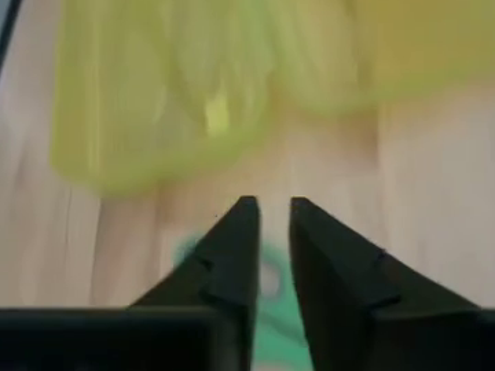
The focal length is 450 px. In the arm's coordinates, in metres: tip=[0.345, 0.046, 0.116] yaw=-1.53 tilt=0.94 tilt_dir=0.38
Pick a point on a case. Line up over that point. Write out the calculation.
Case: at (296, 25)
Spot straight below the gripper: (370, 294)
Offset right in the picture ≈ -0.023 m
Offset up in the picture ≈ 0.172 m
Picture right, in the arm's axes = (cos(yaw), sin(yaw)) = (cos(-1.53), sin(-1.53)) = (0.041, -0.999)
Picture up, in the arm's axes = (-sin(yaw), cos(yaw)) = (0.999, 0.041)
Move = offset right × picture right + offset up × picture up = -0.023 × (0.041, -0.999) + 0.172 × (0.999, 0.041) = (0.171, 0.030) m
New position = tip + move = (0.345, 0.046) + (0.171, 0.030) = (0.516, 0.076) m
Length of the move = √(0.171² + 0.030²) = 0.174 m
Lined up before the move (within 0.02 m)? 0.174 ≥ 0.02, so no
